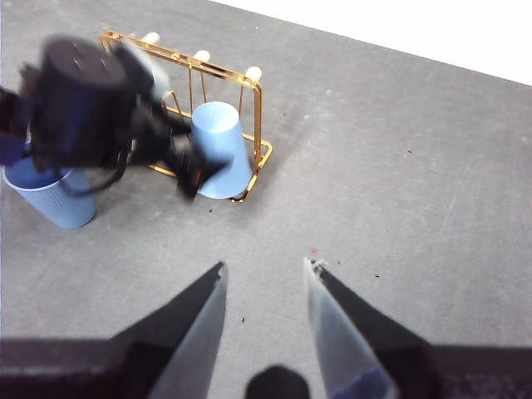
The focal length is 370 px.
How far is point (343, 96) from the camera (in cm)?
69.5
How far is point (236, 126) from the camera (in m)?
0.45
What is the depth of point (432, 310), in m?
0.47
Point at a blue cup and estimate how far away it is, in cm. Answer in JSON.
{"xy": [217, 129], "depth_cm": 43.5}
